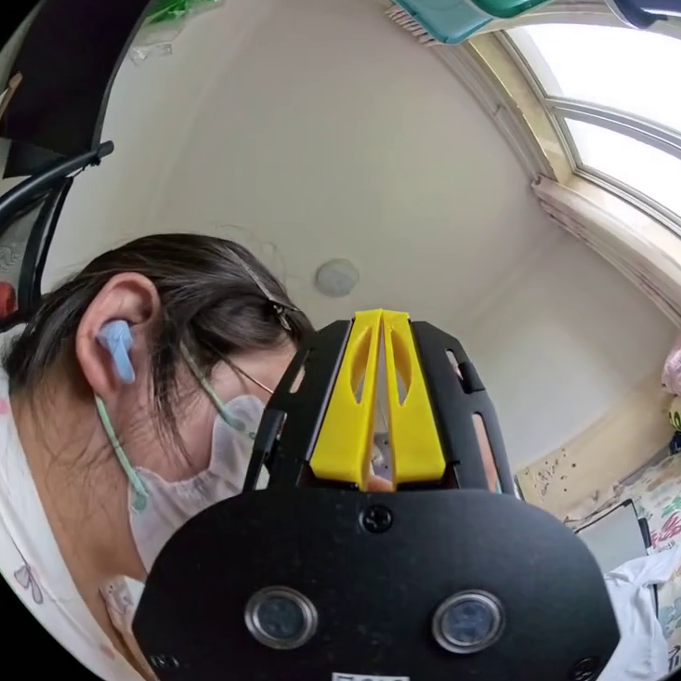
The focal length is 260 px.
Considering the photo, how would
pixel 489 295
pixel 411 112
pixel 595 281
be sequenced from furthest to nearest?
pixel 489 295, pixel 595 281, pixel 411 112

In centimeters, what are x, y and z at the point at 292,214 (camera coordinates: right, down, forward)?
(-75.6, -183.7, 362.9)

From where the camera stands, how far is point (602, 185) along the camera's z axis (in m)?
2.380

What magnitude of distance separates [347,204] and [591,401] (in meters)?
5.262

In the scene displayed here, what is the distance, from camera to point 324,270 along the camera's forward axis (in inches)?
170.12

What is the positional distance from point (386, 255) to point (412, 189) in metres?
1.177

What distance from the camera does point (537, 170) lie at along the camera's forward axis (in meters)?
3.225

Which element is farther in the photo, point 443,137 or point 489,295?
point 489,295

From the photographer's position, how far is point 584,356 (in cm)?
348.5

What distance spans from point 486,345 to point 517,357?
830mm

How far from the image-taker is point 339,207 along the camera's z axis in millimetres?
3637

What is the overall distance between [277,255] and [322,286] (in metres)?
0.956

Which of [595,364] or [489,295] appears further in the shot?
[489,295]

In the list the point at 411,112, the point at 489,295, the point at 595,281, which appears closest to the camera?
the point at 411,112

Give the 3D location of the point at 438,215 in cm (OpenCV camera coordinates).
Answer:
(158.8, -206.0, 383.8)

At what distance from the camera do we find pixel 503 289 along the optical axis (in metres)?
5.220

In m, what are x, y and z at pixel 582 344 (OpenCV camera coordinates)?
(4.403, 0.166, 3.550)

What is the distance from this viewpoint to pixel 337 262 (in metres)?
4.247

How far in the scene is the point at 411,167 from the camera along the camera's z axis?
3.249 metres

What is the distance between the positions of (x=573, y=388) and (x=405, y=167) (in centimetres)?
475.8

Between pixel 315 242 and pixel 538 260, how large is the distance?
4.815m

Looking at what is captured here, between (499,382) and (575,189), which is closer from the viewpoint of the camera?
(575,189)

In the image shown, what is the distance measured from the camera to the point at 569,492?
112.49 inches
